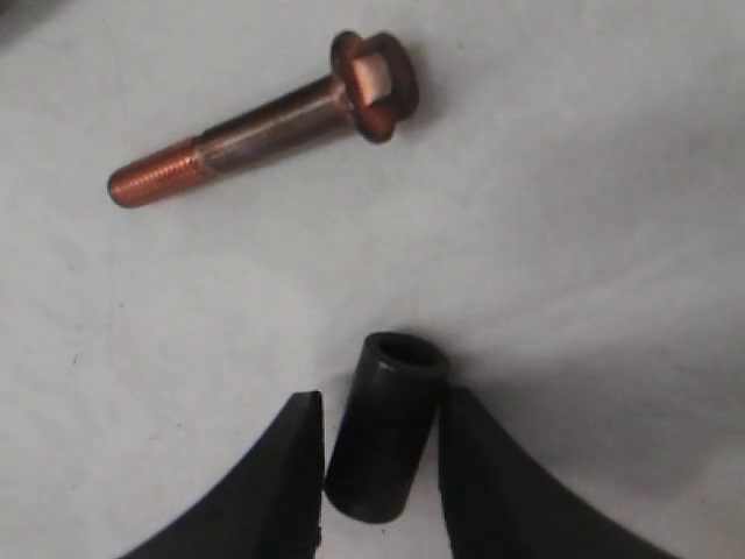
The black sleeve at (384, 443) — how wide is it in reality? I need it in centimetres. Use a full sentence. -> The physical width of the black sleeve at (384, 443) comes out to 1.7 cm.
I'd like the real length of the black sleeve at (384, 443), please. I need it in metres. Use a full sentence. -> A ruler laid along the black sleeve at (384, 443) would read about 0.037 m.
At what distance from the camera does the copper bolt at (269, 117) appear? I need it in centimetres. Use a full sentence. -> From where the picture was taken, the copper bolt at (269, 117) is about 10.9 cm away.
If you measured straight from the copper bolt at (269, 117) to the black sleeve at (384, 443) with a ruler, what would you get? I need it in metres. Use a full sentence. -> The Euclidean distance from the copper bolt at (269, 117) to the black sleeve at (384, 443) measures 0.065 m.
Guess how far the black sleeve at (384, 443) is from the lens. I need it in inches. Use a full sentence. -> From the viewpoint of this photo, the black sleeve at (384, 443) is 4.2 in away.
